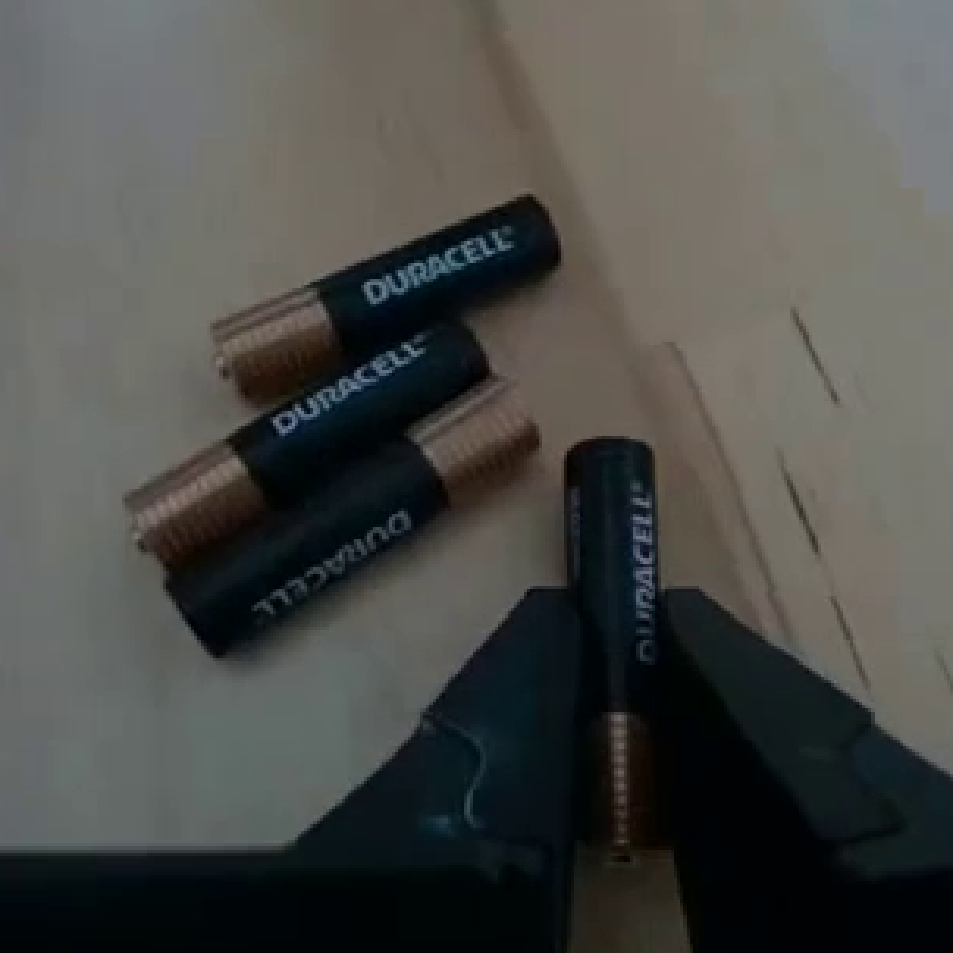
> Before I go further, how long is the dark battery located at (474, 440)?
1.6 inches.
